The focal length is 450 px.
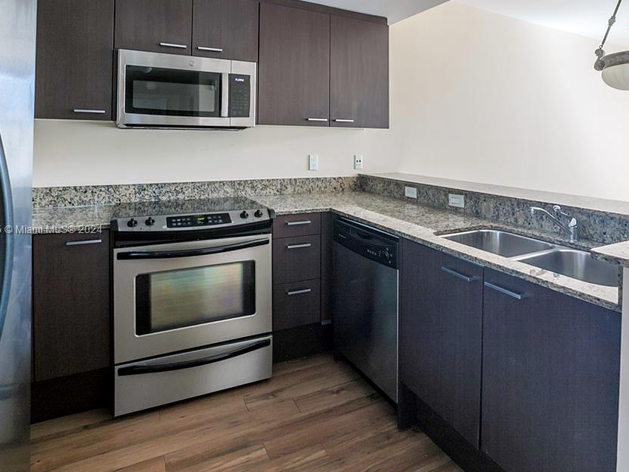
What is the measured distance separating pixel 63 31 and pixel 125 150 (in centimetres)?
70

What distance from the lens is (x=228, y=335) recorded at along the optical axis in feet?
7.75

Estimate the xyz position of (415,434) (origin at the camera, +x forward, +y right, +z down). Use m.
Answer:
(2.01, 0.46, 0.89)

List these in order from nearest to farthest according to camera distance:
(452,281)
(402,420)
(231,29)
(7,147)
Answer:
(7,147)
(452,281)
(402,420)
(231,29)

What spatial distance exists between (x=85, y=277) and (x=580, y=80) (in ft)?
17.1

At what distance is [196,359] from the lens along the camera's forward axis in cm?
228

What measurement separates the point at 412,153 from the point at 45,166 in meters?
2.61

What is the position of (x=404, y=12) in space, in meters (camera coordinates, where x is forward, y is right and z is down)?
(2.95, 0.60, -1.50)

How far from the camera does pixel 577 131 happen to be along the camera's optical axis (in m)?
4.83

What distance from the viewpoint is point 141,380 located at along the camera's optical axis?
2.19m

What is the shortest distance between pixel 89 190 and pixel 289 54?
143 cm

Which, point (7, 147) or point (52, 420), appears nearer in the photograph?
point (7, 147)

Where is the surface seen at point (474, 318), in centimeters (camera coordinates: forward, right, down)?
(156, 57, 29)

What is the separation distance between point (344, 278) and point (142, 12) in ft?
5.79

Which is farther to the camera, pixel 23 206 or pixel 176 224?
pixel 176 224

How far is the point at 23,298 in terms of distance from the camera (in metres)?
1.37

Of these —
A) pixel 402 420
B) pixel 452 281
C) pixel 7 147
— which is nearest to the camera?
pixel 7 147

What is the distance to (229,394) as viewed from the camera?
7.84 ft

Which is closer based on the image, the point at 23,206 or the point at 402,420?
the point at 23,206

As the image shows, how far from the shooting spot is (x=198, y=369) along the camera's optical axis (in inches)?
90.3

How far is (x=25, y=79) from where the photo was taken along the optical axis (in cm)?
131

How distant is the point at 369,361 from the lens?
7.54 feet

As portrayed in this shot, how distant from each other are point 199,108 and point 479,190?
1.58m
